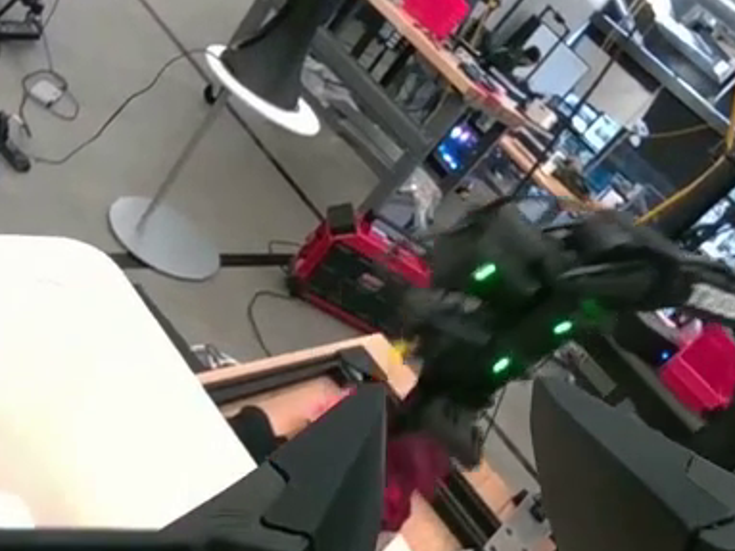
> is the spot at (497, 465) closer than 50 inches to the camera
nope
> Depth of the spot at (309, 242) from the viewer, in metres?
2.369 metres
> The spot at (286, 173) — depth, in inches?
124.2 inches
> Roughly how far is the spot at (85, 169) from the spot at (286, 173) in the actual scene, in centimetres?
116.4 centimetres
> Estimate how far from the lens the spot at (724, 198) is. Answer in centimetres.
102.4 centimetres
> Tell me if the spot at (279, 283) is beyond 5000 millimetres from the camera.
nope
